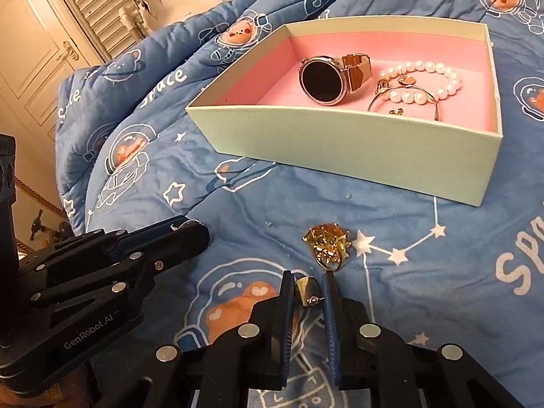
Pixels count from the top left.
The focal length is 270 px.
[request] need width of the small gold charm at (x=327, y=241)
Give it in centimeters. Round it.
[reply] Maybe 2 cm.
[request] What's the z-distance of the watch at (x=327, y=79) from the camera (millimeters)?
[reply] It's roughly 186 mm from the lens.
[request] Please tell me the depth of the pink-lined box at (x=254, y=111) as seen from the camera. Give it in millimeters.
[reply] 144 mm from the camera.
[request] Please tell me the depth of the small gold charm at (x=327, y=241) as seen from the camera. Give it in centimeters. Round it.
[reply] Roughly 13 cm.
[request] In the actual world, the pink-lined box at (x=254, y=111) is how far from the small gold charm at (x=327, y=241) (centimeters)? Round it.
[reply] Somewhere around 8 cm.
